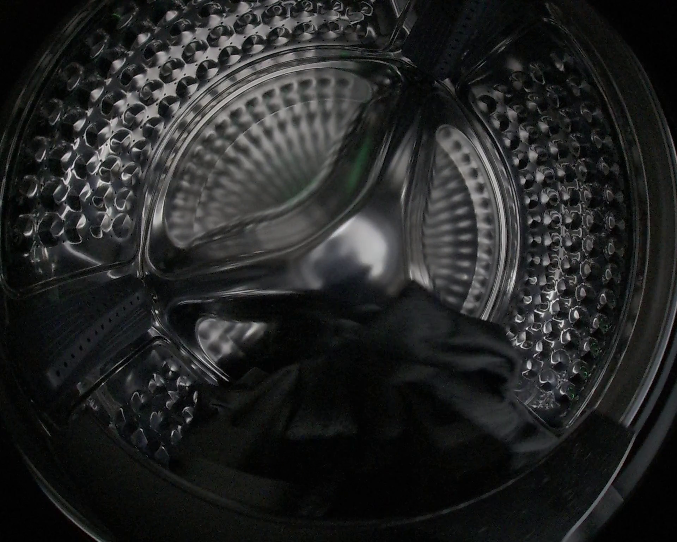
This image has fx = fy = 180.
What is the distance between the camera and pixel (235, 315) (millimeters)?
166
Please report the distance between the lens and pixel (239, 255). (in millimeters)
153
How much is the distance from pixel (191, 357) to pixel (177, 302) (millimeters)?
80
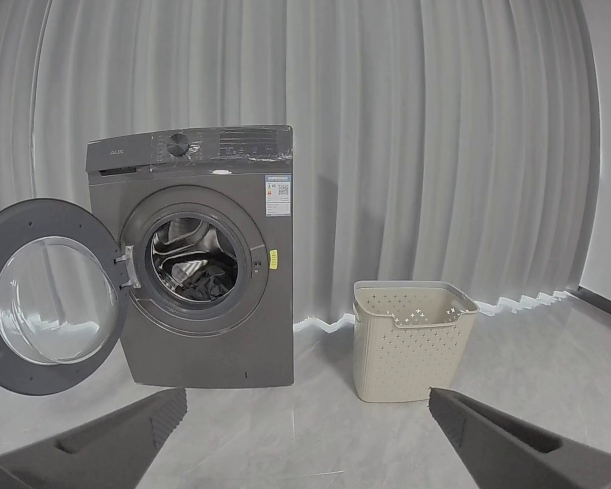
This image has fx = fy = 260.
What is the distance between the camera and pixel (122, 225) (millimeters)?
651
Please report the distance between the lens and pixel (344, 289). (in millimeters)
1265
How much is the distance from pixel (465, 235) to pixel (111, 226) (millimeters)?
1508
